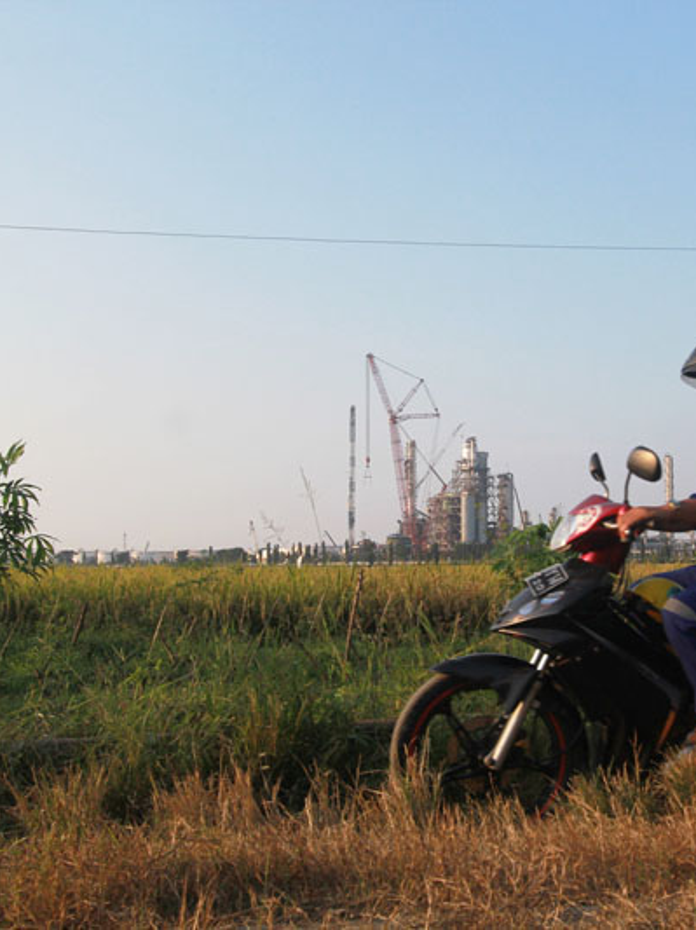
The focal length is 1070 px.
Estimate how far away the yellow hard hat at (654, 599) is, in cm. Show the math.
Edges: (631, 584), (665, 608)
Real span ≈ 17.8 cm
Span in pixels = √((665 − 631)² + (608 − 584)²) = 42 px
Depth = focal length × real span / span in pixels = 1070 × 17.8 / 42 = 453.5 cm
